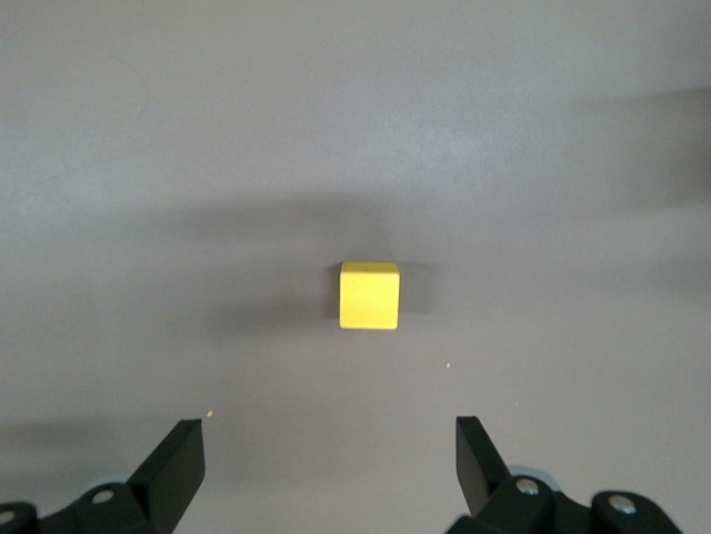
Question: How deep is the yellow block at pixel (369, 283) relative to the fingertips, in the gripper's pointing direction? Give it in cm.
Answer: That'd be 20.5 centimeters.

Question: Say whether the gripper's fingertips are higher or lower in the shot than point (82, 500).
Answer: In the shot, the gripper's fingertips appear higher than point (82, 500).

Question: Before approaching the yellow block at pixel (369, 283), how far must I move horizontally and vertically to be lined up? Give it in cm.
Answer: Correction is 2.2 centimeters to the right and 2.4 centimeters up.

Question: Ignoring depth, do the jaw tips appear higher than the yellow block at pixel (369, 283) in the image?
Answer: No.

